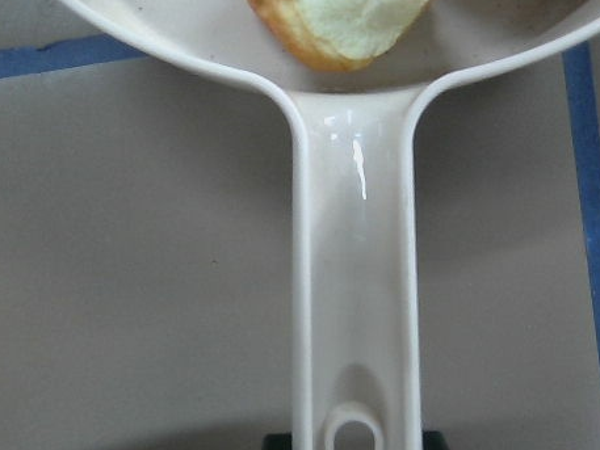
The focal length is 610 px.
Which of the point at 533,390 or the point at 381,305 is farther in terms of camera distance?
the point at 533,390

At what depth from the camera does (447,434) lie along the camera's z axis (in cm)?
22.2

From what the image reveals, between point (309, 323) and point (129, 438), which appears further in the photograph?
point (129, 438)

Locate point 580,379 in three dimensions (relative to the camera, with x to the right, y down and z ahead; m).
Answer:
(0.104, 0.057, 0.223)

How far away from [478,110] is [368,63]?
45mm

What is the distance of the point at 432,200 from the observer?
0.222 m

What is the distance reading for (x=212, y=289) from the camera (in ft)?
0.725

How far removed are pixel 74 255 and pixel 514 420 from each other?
0.564 feet

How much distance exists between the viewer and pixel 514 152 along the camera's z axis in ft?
0.731

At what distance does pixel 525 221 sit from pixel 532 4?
7.6cm

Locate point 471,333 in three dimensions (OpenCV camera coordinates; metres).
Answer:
(0.063, 0.040, 0.222)

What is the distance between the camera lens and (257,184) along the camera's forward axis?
0.726 ft

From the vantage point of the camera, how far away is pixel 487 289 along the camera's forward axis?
0.729 feet

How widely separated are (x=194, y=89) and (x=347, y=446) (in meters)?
0.137

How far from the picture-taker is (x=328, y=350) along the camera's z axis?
146 mm

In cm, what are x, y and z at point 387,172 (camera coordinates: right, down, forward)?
(2.2, -1.3, 15.2)

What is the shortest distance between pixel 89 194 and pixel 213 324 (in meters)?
0.064

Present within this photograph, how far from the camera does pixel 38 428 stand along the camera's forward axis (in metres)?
0.220

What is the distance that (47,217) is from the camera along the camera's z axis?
0.221 meters

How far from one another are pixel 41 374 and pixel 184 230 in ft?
0.243
